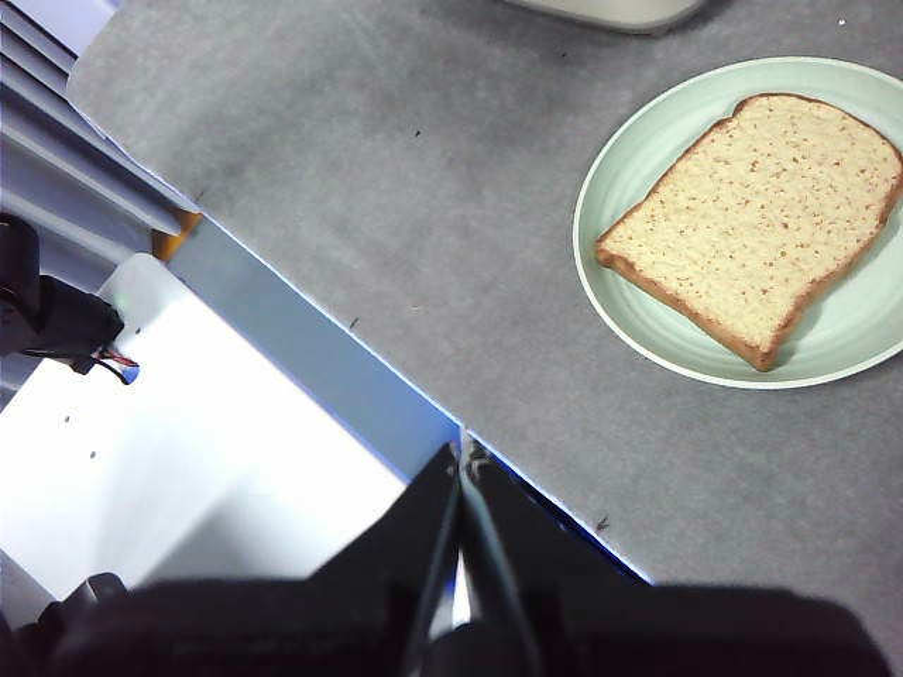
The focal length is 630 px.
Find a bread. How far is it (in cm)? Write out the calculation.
Location: (769, 208)
Opposite edges: (679, 310), (840, 110)
Apparent size = √((840 − 679)² + (310 − 110)²) = 257 px
Physical size ≈ 14.1 cm
Depth = focal length × physical size / apparent size = 630 × 14.1 / 257 = 34.6 cm
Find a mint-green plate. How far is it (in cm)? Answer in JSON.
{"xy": [851, 330], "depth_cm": 32.3}
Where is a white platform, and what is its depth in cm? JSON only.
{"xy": [171, 476], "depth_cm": 47.2}
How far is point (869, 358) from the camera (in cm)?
30.3
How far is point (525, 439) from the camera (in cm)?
37.3
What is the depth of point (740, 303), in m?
0.330
